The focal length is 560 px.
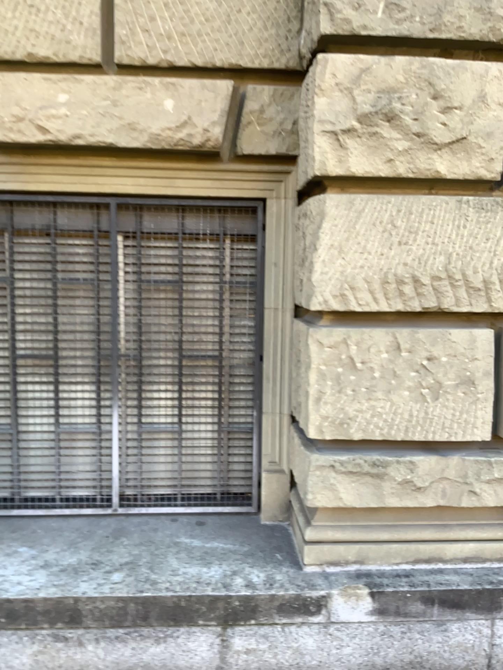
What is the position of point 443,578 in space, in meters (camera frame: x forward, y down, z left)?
(2.22, 0.99, -0.76)

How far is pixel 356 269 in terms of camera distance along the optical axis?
2.14m

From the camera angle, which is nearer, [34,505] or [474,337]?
[474,337]

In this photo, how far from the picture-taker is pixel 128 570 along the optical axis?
224cm

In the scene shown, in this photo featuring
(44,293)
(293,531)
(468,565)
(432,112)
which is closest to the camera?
(432,112)

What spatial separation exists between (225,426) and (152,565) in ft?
2.50

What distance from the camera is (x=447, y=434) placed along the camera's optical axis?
2.24 m

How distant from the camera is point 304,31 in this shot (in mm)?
2408

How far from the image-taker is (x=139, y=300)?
2723mm

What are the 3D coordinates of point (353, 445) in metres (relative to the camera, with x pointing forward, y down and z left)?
(2.23, 0.47, -0.41)

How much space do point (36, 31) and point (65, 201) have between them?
2.32ft

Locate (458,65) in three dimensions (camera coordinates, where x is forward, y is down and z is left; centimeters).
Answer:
(212, -99, -78)

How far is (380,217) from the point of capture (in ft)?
6.97

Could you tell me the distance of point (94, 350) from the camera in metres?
2.74

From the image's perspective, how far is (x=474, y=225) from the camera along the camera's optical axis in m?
2.15

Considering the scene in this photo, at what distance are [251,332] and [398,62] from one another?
1323 mm

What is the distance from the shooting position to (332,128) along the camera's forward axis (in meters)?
2.10

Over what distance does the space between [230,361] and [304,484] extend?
0.71 meters

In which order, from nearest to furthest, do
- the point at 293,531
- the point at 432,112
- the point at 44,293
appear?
the point at 432,112 < the point at 293,531 < the point at 44,293

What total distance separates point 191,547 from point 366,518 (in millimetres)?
764

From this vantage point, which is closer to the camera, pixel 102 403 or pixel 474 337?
pixel 474 337

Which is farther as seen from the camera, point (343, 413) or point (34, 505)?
point (34, 505)

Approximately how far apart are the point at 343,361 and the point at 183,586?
106 centimetres
